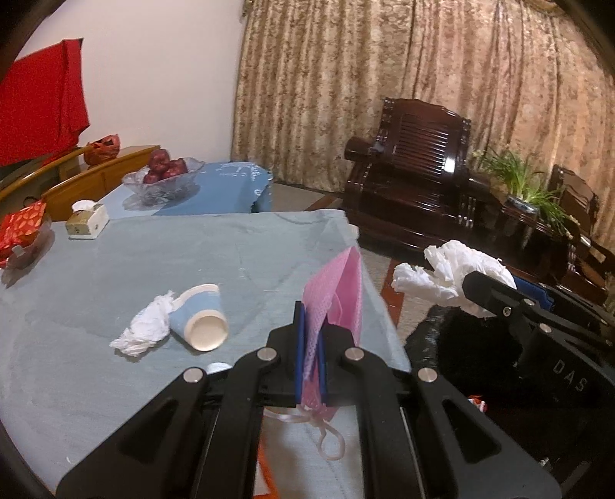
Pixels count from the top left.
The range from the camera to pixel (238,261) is 387 millimetres.
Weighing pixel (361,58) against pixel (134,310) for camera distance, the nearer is pixel (134,310).
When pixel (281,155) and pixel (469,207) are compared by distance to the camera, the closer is pixel (469,207).
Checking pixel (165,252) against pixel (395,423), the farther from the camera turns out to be pixel (165,252).
